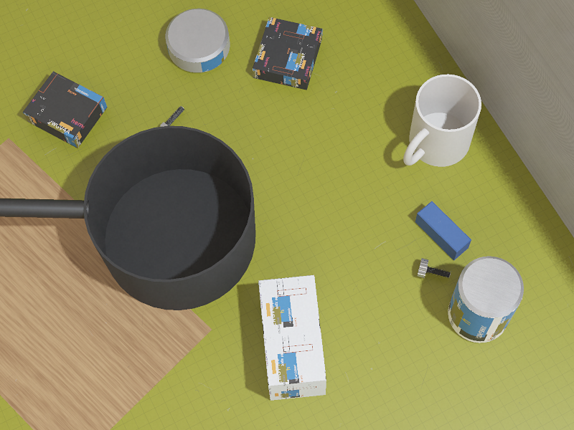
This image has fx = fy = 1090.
Query: Looking at this photo, what's the depth of point column 470, row 315? Measure in metres. Reply in plain English.
Result: Seen from the camera, point column 470, row 315 lies at a depth of 1.25 meters.
Query: Ranking the can at column 485, row 299 and the mug at column 443, row 112 by distance from the camera, which comes out farther? Reply in plain English.
Result: Of the can at column 485, row 299 and the mug at column 443, row 112, the one farther from the camera is the mug.
Query: What distance separates the can at column 485, row 299 from the pot at column 164, row 216? Measure in metres. Reply in plain English.
Result: In the real scene, the can at column 485, row 299 and the pot at column 164, row 216 are separated by 0.42 meters, point to point.
Query: Judge whether the pot at column 164, row 216 lies more than 0.9 meters away from the camera.
Result: Yes
Query: Find the distance between point column 215, row 234 and the camera. Measure in metres. Reply in plain English.
Result: Point column 215, row 234 lies at roughly 1.38 meters from the camera.
